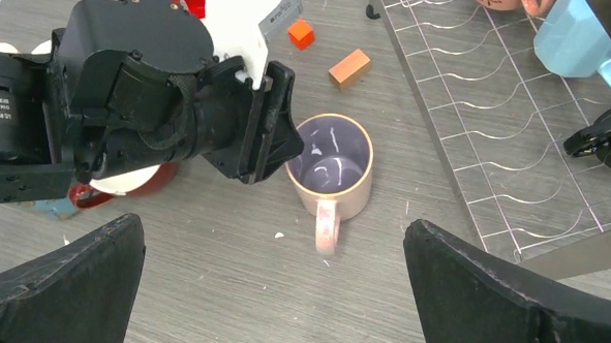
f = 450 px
how far forward must the claw go to be level with the light blue cup
Use cm.
30.3 cm
What is the lateral distance, with direction, from the gripper tips to the light blue cup in cm?
30.1 cm to the right
